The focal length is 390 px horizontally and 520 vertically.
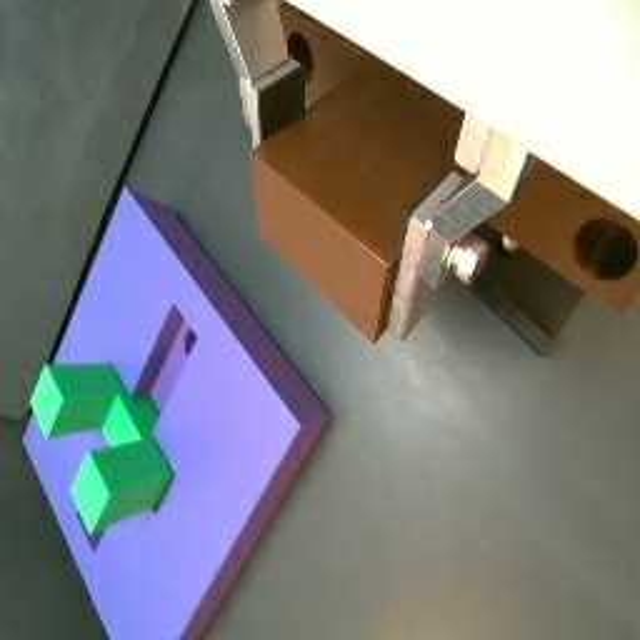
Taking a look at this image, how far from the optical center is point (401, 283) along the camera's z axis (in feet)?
0.40

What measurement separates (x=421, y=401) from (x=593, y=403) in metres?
0.10

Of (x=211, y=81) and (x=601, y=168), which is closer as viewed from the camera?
(x=601, y=168)

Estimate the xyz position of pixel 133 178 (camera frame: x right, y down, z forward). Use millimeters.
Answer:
(-193, -117, 421)

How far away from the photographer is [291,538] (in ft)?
1.04

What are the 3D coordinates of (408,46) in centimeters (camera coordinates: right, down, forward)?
(1.9, -4.0, 7.5)

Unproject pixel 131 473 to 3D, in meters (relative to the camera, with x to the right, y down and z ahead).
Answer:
(-0.130, 0.081, 0.280)

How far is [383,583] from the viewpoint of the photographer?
0.28 metres

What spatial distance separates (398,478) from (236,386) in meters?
0.13

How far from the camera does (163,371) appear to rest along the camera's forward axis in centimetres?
34.2

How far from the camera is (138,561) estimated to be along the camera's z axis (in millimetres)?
318

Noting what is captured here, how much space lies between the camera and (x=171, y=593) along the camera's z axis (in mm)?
301

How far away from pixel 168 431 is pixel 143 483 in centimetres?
3.6

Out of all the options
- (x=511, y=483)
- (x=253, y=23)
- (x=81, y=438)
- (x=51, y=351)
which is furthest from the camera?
(x=51, y=351)

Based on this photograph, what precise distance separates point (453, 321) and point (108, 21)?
378mm

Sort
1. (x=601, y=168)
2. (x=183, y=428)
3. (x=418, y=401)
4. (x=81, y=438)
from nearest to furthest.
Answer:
(x=601, y=168)
(x=418, y=401)
(x=183, y=428)
(x=81, y=438)

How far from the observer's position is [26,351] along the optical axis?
1.491 ft

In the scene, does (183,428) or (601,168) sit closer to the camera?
(601,168)

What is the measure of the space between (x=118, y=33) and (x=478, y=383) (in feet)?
1.32

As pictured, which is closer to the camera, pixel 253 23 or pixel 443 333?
pixel 253 23

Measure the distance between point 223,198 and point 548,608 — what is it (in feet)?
1.11

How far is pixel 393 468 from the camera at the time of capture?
0.930 ft

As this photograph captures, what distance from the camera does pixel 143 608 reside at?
31.3 cm
